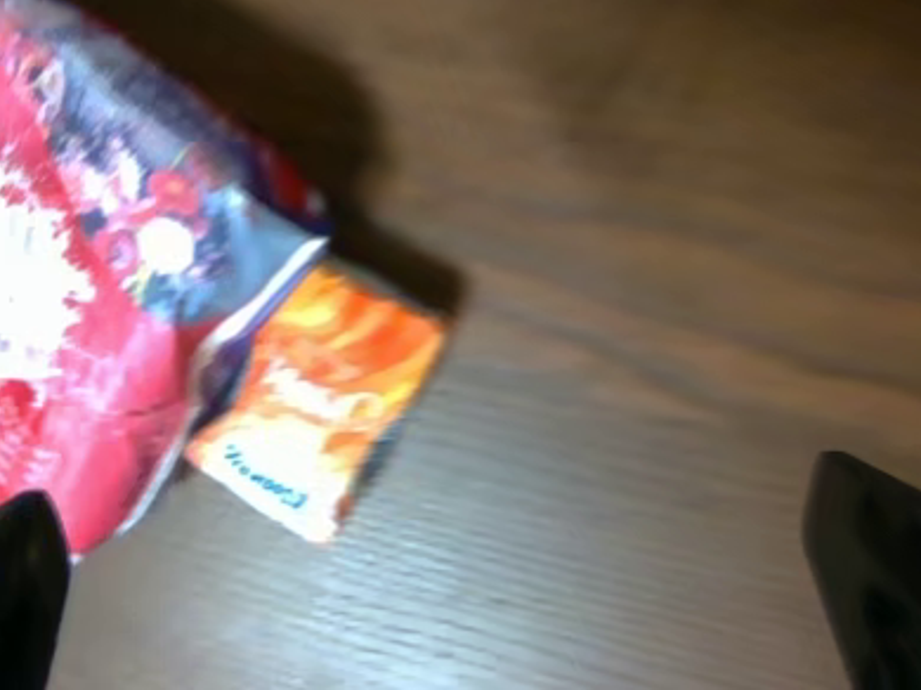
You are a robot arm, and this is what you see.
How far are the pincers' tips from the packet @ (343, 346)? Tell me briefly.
My estimate: 119 millimeters.
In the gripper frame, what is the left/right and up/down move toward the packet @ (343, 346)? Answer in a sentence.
Move the gripper 20 millimeters to the left and 38 millimeters down.
